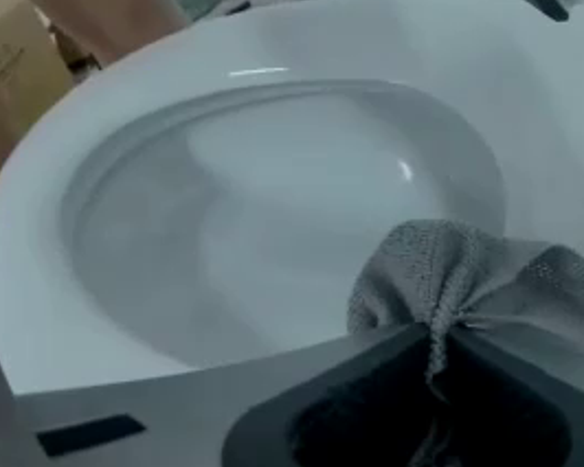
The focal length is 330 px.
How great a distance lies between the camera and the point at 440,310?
0.328ft

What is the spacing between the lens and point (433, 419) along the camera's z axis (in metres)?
0.102

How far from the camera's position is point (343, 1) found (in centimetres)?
23.5

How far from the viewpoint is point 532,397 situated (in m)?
0.059

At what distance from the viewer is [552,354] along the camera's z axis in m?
0.071

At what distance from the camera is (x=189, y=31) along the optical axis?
28.4 centimetres

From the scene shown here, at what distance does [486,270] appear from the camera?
0.100 meters

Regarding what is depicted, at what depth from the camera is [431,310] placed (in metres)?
0.101

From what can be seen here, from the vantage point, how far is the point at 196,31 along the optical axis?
0.281 meters

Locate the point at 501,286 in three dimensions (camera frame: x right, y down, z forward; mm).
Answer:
(68, 21, 99)
